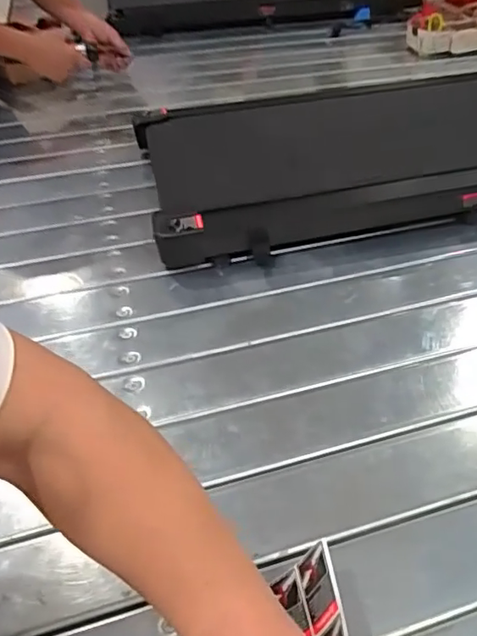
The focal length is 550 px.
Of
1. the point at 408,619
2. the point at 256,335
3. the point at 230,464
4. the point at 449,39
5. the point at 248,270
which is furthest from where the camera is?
the point at 449,39

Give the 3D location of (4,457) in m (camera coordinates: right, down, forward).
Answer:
(-0.108, 0.068, 0.272)

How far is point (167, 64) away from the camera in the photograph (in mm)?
1833

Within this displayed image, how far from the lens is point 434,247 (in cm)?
89.4

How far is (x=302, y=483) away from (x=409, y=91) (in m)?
1.077

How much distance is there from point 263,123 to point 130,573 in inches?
42.81

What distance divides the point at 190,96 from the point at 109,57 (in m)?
0.221

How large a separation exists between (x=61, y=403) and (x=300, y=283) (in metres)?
0.604

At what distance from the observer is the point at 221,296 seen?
0.829 m

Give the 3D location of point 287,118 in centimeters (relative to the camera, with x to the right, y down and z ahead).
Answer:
(11.3, -40.8, 119.9)

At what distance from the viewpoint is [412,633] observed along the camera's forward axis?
0.423 m

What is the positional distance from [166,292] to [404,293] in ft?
1.155

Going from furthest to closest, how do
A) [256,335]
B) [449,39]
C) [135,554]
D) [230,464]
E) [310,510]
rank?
[449,39] → [256,335] → [230,464] → [310,510] → [135,554]

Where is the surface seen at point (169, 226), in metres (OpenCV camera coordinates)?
(-0.095, -0.130, 0.865)

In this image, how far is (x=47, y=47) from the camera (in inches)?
60.98

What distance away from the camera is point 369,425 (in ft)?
1.986

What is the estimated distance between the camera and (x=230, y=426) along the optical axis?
625 millimetres

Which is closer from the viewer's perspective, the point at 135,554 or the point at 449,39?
the point at 135,554

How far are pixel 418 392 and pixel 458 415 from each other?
57 mm

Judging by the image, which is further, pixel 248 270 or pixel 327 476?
pixel 248 270

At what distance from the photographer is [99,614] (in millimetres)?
478

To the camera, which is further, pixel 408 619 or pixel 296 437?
pixel 296 437

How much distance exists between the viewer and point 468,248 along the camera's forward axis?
884 millimetres
